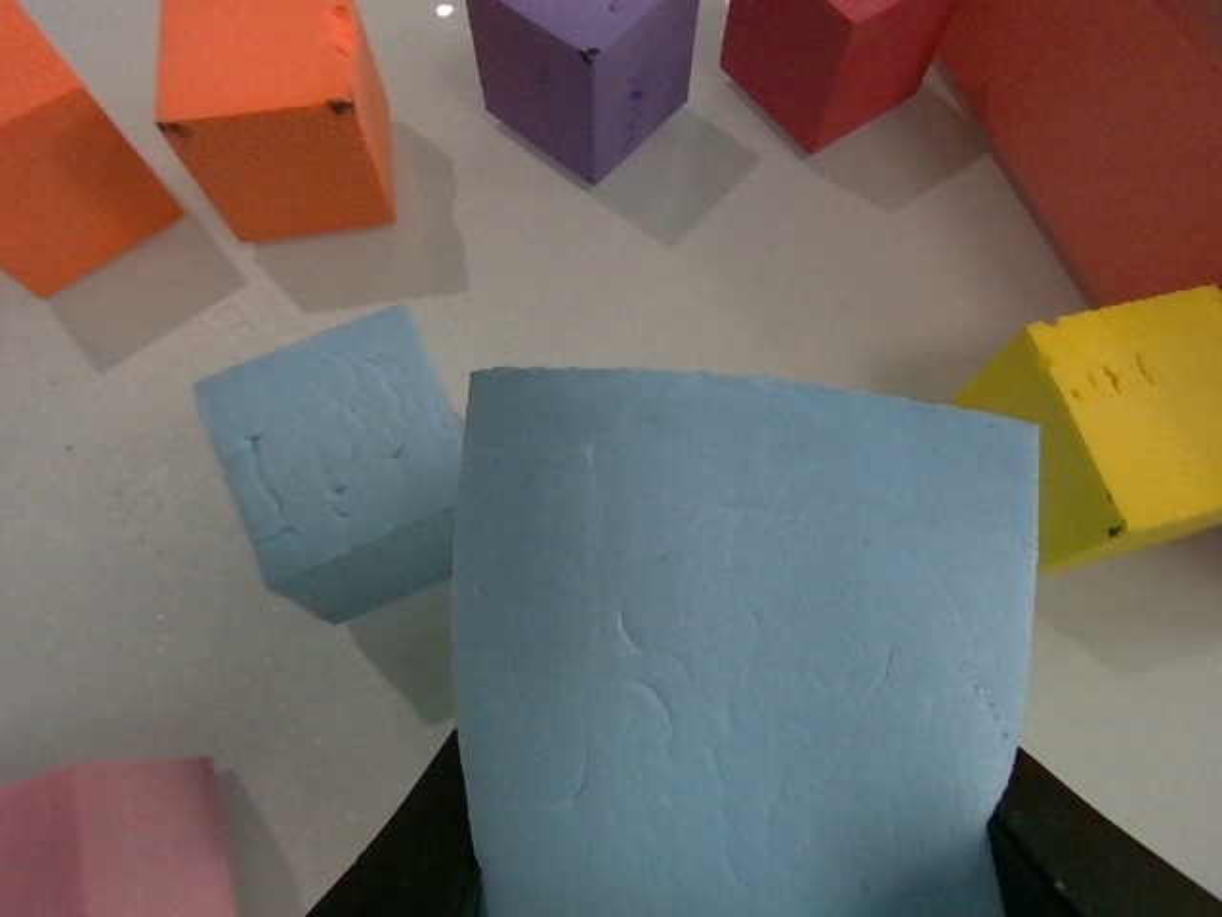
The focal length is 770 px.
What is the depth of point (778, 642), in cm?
6.9
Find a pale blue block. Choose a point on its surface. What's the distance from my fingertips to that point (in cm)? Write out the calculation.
Where the fingertips would meet: at (677, 630), depth: about 10.2 cm
Pale blue block: at (745, 652), depth: about 6.8 cm
Ahead = object depth - fingertip depth = 6.8 - 10.2 = -3.4 cm
Right of the fingertips: about 0.3 cm
Down from the fingertips: about -0.5 cm
Straight-line distance = sqrt(ahead^2 + right^2 + down^2) = sqrt((-3.4)^2 + 0.3^2 + (-0.5)^2) = 3.4 cm
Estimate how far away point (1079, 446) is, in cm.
19.5
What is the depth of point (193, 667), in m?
0.23
